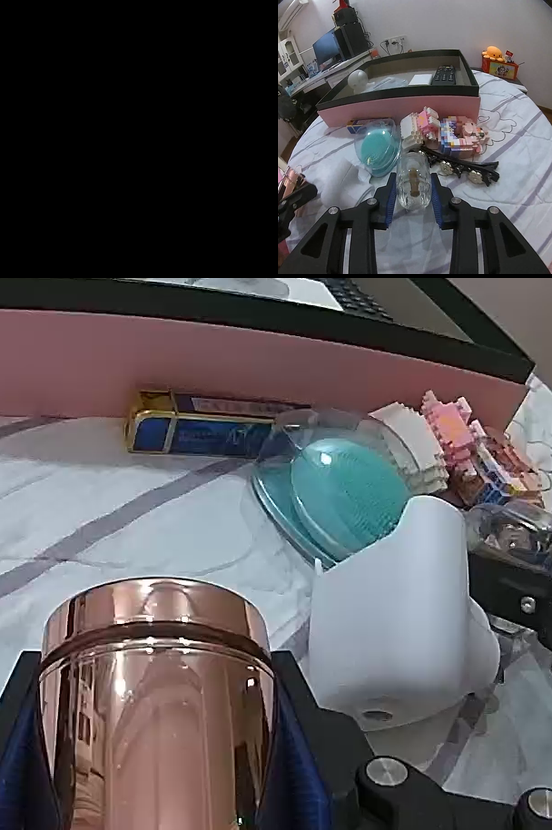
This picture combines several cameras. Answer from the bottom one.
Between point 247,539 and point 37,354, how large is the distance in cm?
10.1

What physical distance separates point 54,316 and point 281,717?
0.152 m

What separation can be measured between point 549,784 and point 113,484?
184 mm

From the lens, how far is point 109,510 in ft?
0.584

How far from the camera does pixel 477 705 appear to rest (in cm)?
17.6

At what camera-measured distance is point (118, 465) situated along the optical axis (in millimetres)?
193

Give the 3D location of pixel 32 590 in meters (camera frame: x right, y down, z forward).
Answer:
(-0.068, 0.011, 0.147)

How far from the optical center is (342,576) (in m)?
0.161

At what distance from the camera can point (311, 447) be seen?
7.89 inches

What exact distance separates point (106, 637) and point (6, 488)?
105mm

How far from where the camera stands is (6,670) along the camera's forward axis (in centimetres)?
12.9

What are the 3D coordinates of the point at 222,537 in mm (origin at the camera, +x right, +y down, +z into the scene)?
(-18, -6, 187)

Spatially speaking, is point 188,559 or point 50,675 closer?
point 50,675

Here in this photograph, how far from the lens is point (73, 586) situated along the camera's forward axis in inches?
6.04

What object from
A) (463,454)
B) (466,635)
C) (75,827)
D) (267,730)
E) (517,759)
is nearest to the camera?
(75,827)

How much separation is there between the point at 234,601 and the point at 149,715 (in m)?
0.028

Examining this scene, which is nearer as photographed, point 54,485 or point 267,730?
point 267,730

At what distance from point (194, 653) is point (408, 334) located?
18.3 centimetres

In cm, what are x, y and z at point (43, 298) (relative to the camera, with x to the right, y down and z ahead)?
(-7.6, -8.8, 16.4)

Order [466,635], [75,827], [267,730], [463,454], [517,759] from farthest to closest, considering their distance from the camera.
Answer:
[463,454] → [517,759] → [466,635] → [267,730] → [75,827]

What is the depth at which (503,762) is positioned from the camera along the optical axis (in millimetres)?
164

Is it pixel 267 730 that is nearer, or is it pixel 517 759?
pixel 267 730

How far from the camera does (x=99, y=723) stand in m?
0.081
